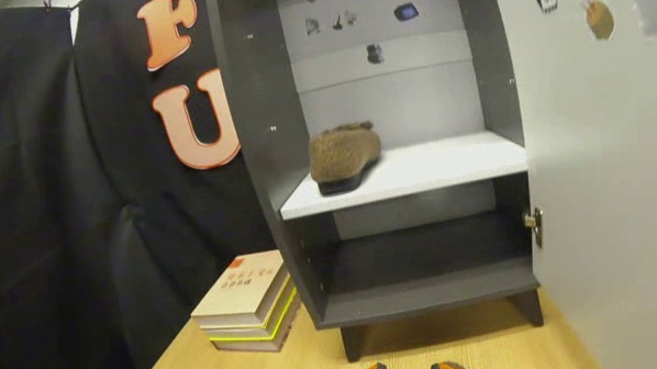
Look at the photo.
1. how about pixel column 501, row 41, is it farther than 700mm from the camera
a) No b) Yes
a
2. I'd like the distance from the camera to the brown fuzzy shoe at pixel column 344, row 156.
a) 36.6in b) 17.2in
b
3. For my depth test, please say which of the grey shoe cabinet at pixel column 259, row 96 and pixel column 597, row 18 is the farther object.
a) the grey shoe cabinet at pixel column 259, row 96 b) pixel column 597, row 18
a
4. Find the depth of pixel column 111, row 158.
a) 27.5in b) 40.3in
b
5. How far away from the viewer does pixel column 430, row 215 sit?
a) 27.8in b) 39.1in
a
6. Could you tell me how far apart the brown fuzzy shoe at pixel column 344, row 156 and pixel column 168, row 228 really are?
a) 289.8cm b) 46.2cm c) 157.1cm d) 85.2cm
d
